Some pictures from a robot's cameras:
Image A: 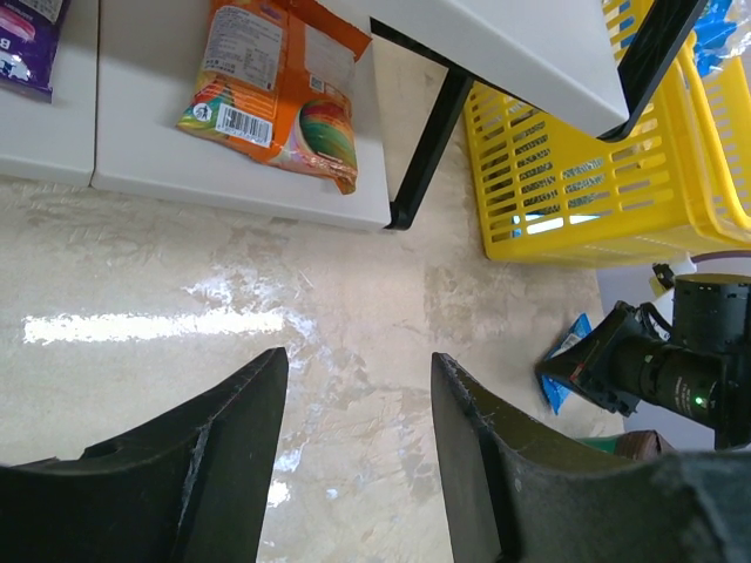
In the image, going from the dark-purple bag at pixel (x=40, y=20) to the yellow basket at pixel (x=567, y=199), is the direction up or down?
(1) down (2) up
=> (1) down
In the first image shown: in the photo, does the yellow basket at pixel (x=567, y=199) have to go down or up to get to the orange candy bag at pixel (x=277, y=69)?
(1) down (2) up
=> (2) up
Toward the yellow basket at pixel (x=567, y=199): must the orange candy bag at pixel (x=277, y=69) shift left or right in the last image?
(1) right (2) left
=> (1) right
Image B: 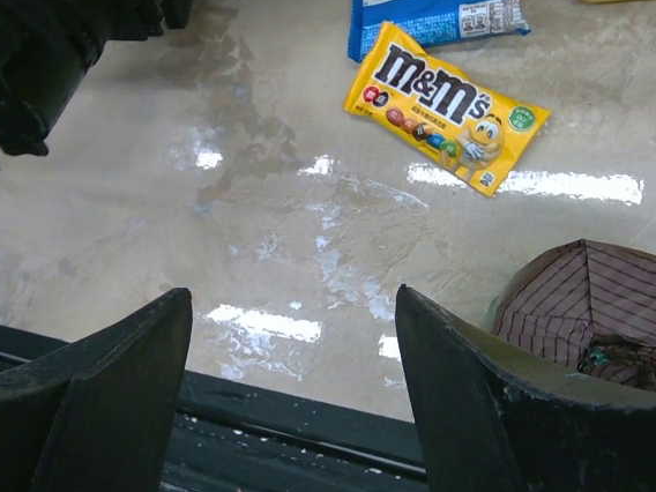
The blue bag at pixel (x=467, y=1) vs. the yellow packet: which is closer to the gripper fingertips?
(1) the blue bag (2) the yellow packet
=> (2) the yellow packet
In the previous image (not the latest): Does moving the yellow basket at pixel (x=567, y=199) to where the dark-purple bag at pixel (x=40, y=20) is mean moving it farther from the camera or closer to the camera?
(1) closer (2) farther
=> (1) closer
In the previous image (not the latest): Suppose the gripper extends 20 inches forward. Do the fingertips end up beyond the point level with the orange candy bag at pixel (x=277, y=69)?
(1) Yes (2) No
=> (1) Yes
